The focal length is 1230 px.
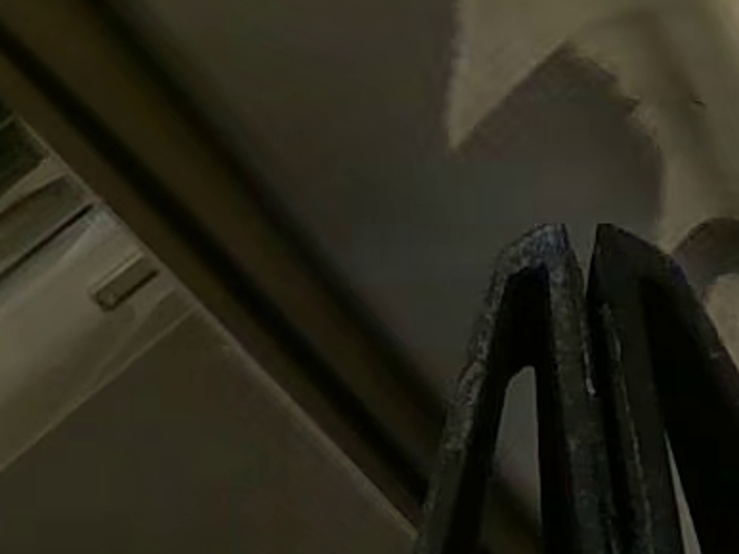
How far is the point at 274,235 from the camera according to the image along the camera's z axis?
12.9 cm

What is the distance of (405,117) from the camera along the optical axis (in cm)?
12.7

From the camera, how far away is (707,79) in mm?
130

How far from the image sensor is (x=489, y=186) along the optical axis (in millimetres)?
135

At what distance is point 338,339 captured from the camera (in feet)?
0.452

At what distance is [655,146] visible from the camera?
0.465 ft

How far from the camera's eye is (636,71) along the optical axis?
0.439 ft

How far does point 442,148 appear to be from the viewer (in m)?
0.130
